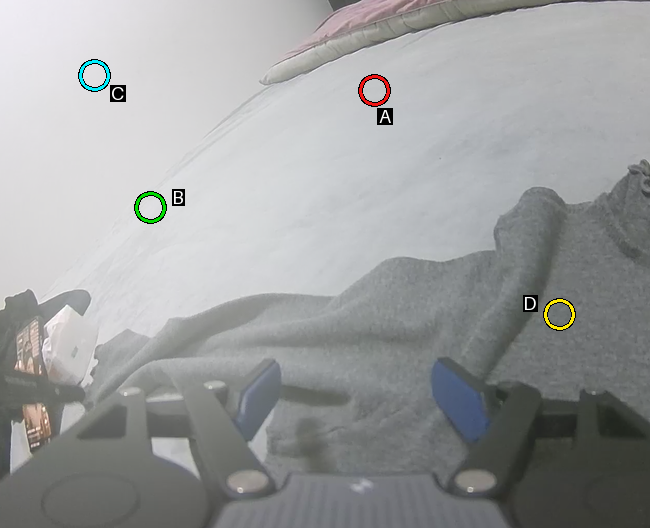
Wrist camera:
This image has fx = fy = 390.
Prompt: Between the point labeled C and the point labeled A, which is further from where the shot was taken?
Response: point labeled C

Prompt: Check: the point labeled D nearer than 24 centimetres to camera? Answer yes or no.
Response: Yes

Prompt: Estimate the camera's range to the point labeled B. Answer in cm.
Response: 79.2

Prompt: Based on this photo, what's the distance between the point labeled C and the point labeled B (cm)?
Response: 104.7

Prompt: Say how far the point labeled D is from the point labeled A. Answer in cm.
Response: 49.8

